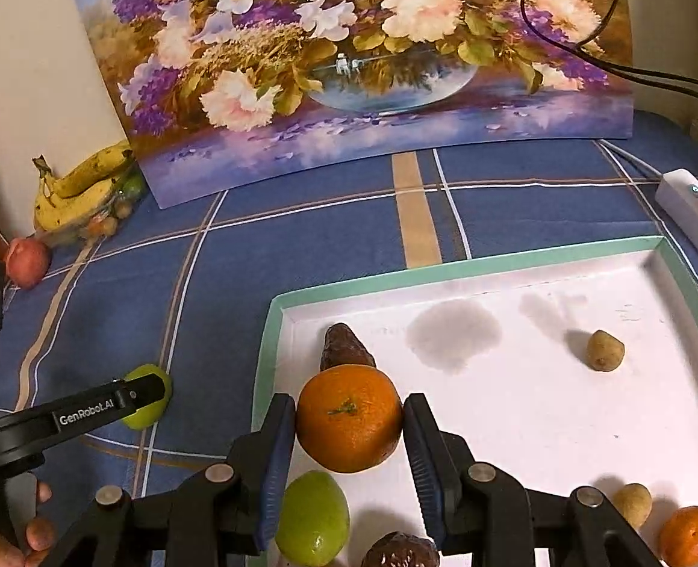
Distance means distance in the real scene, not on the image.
distance from the spot at pixel (606,428) to the spot at pixel (499,353) is roughly 83 millimetres
A string stretched from the spot at pixel (521,52) to the spot at pixel (609,394) would measure 314 millimetres.
The distance from the camera to the spot at pixel (499,353) comes out to 208 millimetres.
The distance from the camera to the spot at pixel (521,52) exceeds that to the spot at pixel (609,394) by 112 millimetres.
In this image, the depth of the spot at pixel (538,525) is roughly 58 millimetres.
The distance from the camera to the spot at pixel (417,335) is 229 millimetres.
The spot at pixel (437,279) lies at roughly 232 millimetres from the camera.
